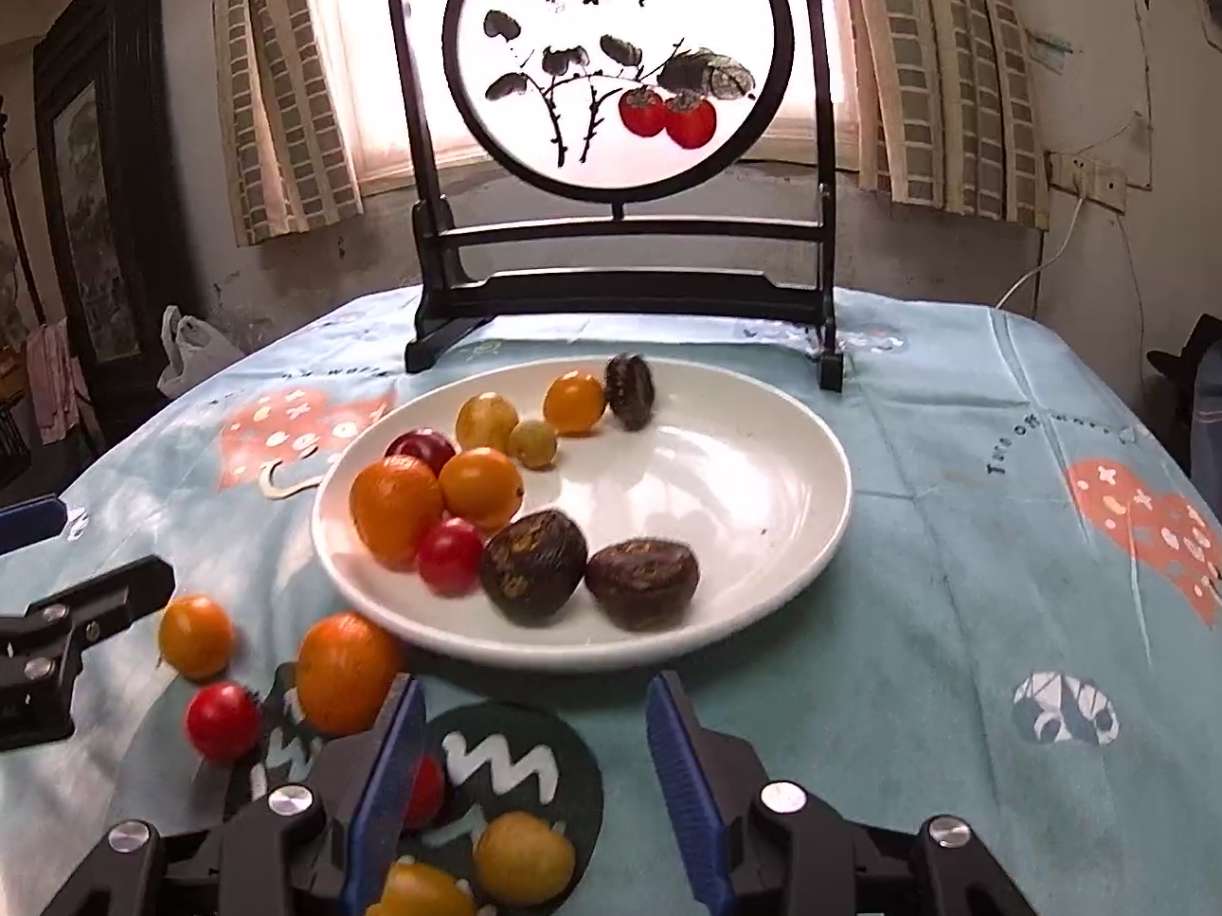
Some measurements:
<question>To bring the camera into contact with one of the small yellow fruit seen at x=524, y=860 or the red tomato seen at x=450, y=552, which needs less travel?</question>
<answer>the small yellow fruit</answer>
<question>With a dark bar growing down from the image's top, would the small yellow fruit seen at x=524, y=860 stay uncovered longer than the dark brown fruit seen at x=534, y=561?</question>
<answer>yes</answer>
